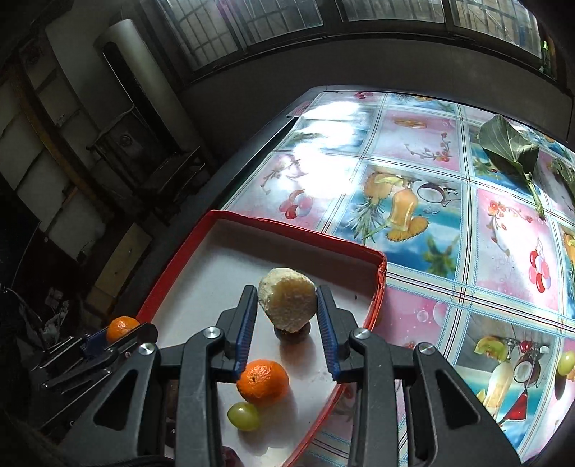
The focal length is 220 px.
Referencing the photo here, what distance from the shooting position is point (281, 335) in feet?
0.513

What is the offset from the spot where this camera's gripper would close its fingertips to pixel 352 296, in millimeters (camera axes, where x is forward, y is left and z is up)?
(34, -52, -10)

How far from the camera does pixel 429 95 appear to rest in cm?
29.4

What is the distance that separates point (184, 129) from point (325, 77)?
1.132 m

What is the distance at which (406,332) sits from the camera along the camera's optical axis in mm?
134

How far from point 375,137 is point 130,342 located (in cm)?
35.9

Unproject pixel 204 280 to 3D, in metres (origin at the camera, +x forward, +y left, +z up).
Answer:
(0.221, 0.085, -0.046)

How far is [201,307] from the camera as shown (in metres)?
0.202

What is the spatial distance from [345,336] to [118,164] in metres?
1.573

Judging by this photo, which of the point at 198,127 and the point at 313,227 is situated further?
the point at 198,127

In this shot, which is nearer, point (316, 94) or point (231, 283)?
point (231, 283)

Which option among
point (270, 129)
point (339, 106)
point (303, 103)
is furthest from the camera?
point (303, 103)

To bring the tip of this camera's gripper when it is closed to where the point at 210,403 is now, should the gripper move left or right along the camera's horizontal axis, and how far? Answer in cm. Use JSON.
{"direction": "left", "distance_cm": 2.1}

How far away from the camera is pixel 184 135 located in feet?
4.832

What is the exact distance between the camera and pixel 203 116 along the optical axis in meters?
1.475

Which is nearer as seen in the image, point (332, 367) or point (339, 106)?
point (332, 367)

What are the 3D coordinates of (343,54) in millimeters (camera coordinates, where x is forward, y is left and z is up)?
(767, -282, 876)

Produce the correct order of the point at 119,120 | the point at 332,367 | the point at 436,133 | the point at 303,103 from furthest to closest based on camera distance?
the point at 119,120, the point at 303,103, the point at 436,133, the point at 332,367

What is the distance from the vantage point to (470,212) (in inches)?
6.48

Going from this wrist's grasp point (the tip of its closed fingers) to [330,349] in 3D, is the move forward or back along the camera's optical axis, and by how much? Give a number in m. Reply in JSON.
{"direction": "back", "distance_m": 0.056}

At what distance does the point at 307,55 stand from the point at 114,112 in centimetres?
130.1

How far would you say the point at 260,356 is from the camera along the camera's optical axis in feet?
0.516

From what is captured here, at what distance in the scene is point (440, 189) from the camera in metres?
0.193

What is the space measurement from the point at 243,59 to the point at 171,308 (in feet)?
4.708

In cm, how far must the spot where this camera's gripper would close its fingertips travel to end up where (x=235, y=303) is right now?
8.2

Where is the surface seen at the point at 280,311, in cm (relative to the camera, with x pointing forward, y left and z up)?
(10.6, 0.2, -3.7)

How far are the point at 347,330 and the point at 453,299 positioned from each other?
0.121 meters
